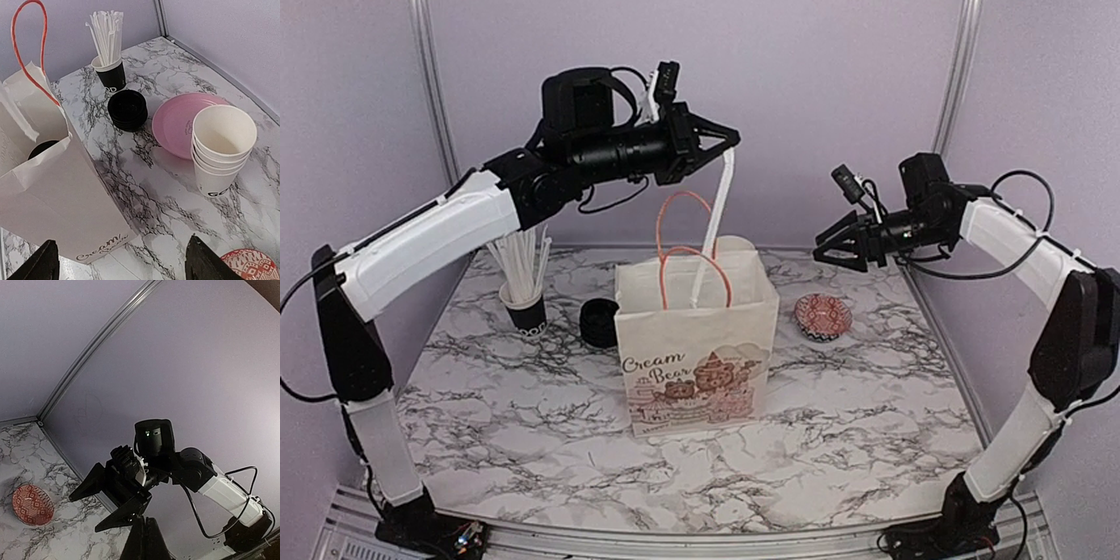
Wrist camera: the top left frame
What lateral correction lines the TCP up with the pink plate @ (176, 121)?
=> 5.3 in right
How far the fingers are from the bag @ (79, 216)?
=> 5.5 in
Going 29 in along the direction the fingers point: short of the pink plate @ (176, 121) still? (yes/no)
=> No
